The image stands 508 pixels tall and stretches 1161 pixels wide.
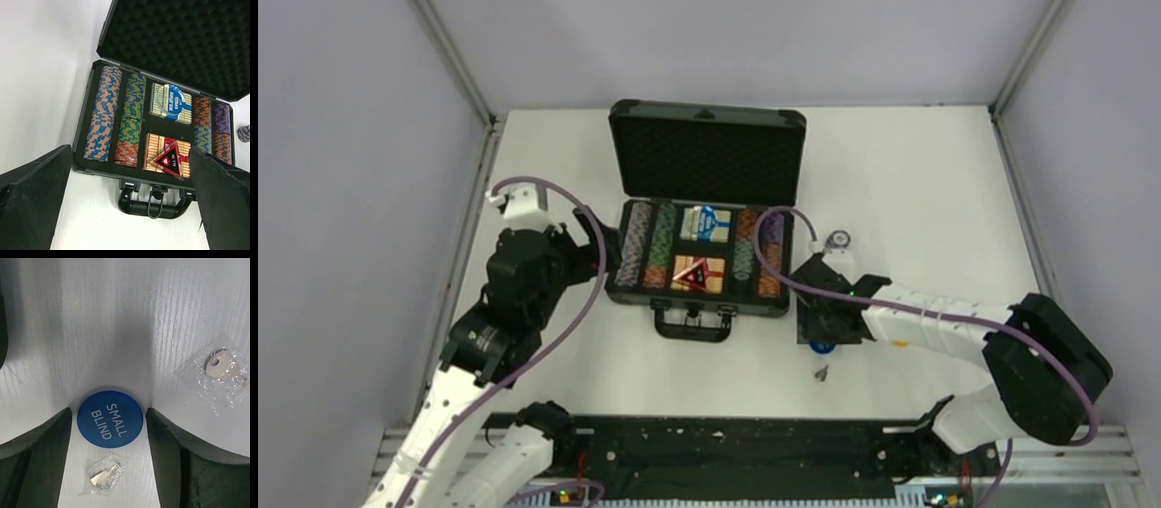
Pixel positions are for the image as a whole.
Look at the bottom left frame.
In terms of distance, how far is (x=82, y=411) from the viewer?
14.3 centimetres

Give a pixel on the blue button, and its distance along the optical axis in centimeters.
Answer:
[110, 421], 14.6 centimeters

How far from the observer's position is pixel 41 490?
3.28 inches

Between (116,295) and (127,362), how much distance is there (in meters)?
0.04

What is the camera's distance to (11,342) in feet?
0.41

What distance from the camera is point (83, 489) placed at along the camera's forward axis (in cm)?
18.2

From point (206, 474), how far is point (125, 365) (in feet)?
0.29

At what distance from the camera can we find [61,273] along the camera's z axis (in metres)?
0.11

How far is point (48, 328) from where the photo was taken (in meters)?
0.12

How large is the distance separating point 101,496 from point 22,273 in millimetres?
186

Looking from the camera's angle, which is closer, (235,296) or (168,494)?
(168,494)

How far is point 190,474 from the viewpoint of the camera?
0.232 ft

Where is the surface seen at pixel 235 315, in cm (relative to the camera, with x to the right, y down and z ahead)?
(6.6, -4.0, 12.5)

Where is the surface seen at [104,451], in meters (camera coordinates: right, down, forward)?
(-0.017, 0.056, 0.165)

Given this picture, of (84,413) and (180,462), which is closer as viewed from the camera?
(180,462)

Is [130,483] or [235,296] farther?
[130,483]

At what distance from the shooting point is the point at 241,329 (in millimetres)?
129

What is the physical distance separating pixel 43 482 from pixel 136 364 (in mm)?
86
